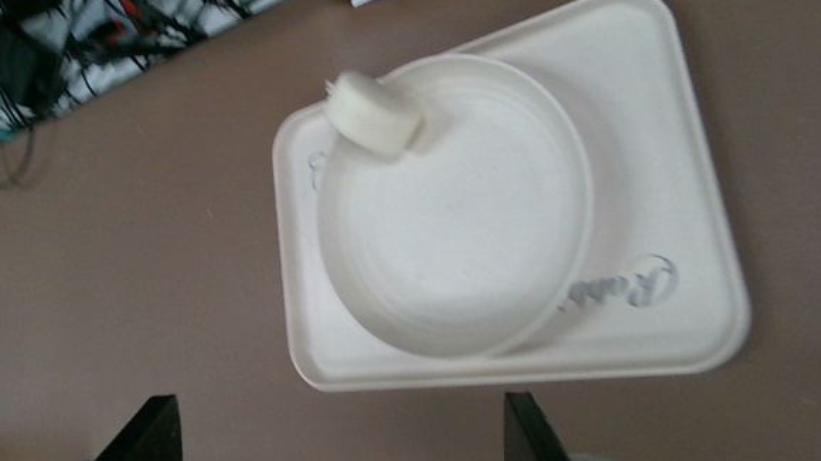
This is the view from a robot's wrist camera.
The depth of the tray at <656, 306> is 299 mm.
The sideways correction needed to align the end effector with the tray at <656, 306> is 165 mm to the right.
